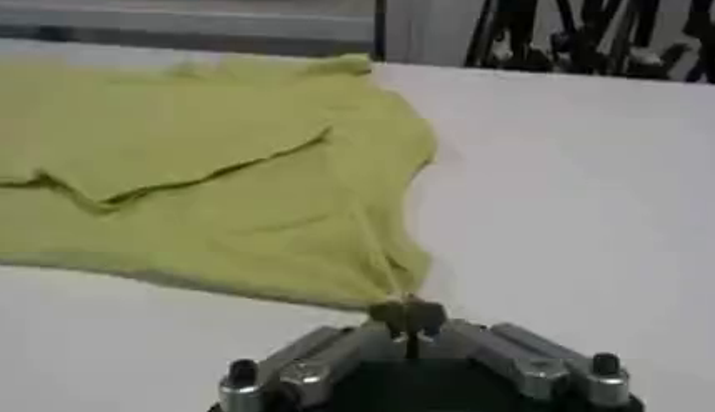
I want the one farther from the camera, the shirt seen at [152, 162] or the point at [485, 114]. Tell me briefly.
Answer: The point at [485, 114] is the farther one.
Work out how far the shirt seen at [152, 162] is from the point at [467, 80]. Give it in cm. Tell me briefly.
Answer: Best guess: 29.4 cm.
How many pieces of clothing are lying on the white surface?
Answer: One
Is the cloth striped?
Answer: No, it's plain
What's the depth of the point at [130, 362] in this frame in cm? Tell me briefly.
Answer: That's 22.3 cm.
Is the point at [144, 74] nearer than 30 cm to the camera or not? Yes or no?
Answer: no
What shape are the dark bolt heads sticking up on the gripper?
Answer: Round, like short cylinders
